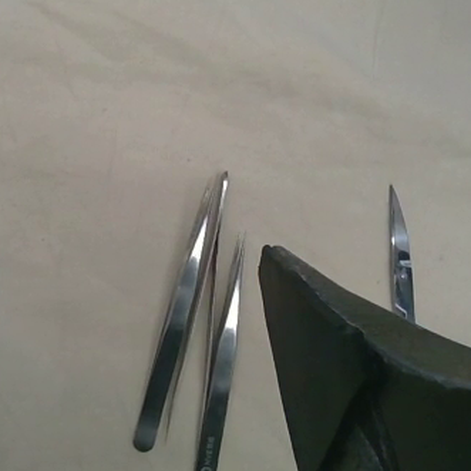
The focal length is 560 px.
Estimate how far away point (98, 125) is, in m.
0.280
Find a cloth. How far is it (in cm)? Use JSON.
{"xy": [330, 14], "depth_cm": 30.4}
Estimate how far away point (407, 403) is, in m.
0.067
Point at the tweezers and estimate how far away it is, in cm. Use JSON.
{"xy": [201, 249], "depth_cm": 27.2}
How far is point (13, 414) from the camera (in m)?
0.253
